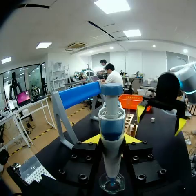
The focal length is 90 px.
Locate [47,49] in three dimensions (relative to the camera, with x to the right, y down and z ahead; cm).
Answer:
(-267.2, -240.7, 334.3)

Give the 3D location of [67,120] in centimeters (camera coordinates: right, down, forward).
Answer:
(-11.3, 8.0, 29.3)

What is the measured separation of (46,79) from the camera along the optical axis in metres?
4.299

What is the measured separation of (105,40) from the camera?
3380 mm

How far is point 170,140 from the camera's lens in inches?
11.23

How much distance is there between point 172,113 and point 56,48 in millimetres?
4969

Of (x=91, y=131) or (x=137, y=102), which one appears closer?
(x=91, y=131)

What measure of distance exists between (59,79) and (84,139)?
4610mm

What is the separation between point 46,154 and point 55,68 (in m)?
4.852

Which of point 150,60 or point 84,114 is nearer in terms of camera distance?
point 84,114

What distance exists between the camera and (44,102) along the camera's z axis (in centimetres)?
373.4

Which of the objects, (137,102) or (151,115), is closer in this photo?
(151,115)

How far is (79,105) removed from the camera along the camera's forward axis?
305.2 centimetres

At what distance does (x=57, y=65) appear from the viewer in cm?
417.4

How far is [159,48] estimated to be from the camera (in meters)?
3.254

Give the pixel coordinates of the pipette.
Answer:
[111, 134]

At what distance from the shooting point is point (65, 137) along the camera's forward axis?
440mm

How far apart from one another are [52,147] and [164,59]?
19.065 ft
